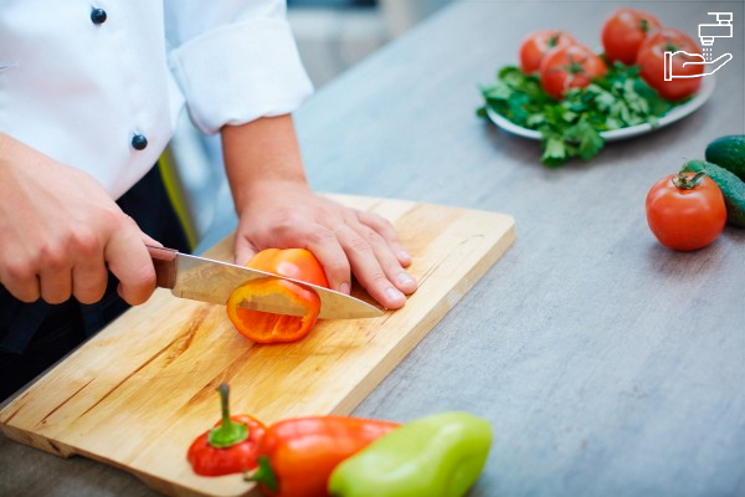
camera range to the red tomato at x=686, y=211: 1.18 m.
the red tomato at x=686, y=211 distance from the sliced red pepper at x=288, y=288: 0.36 m.
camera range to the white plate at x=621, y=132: 1.39 m.
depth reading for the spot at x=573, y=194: 1.35 m.
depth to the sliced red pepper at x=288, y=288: 1.14 m.
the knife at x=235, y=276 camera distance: 1.15 m.
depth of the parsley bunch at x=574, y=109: 1.41 m.
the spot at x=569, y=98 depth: 1.42 m.
